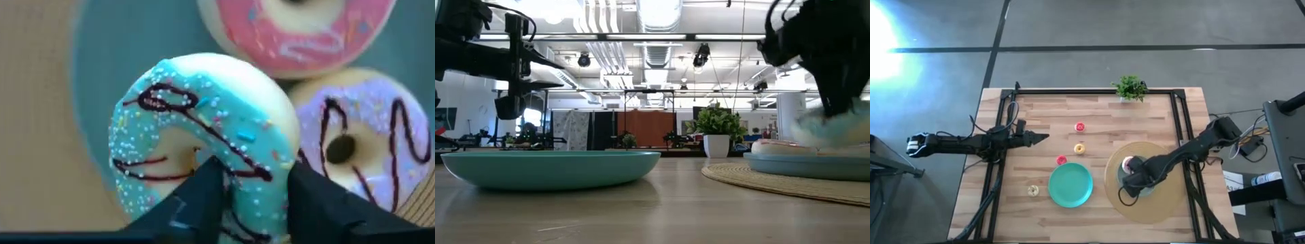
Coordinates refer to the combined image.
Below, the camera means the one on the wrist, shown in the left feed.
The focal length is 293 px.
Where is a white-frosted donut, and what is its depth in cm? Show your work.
Pixel: (361, 136)
Endpoints: (292, 88), (430, 169)
Size in pixels = sqrt((430 - 292)**2 + (169 - 88)**2) = 160 px
Actual size ~ 7.8 cm
Depth = focal length * actual size / size in pixels = 293 * 7.8 / 160 = 14.3 cm
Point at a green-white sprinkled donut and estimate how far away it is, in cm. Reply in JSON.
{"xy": [204, 131], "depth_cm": 9.4}
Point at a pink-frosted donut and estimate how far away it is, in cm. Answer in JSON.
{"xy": [298, 7], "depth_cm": 12.2}
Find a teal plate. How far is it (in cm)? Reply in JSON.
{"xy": [106, 51], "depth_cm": 14.6}
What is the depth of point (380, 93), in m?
0.127
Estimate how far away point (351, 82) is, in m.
0.127
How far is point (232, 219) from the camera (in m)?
0.097
